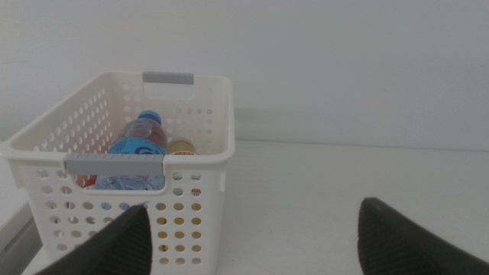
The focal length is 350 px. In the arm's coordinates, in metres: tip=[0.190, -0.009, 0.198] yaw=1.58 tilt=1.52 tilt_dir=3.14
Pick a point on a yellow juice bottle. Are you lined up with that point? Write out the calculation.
Yellow juice bottle: pixel (182, 147)
Spot straight below the gripper: below the picture
Offset right in the picture ≈ -0.078 m
Offset up in the picture ≈ 0.341 m
Picture right, in the arm's axes = (cos(yaw), sin(yaw)) = (cos(1.58), sin(1.58)) = (-0.009, 1.000)
Picture up, in the arm's axes = (-sin(yaw), cos(yaw)) = (-1.000, -0.009)
Move = offset right × picture right + offset up × picture up = -0.078 × (-0.009, 1.000) + 0.341 × (-1.000, -0.009) = (-0.340, -0.081) m
New position = tip + move = (0.190, -0.009) + (-0.340, -0.081) = (-0.150, -0.090) m
Length of the move = √((-0.340)² + (-0.081)²) = 0.350 m
Lined up (within 0.02 m)? 0.350 ≥ 0.02, so no
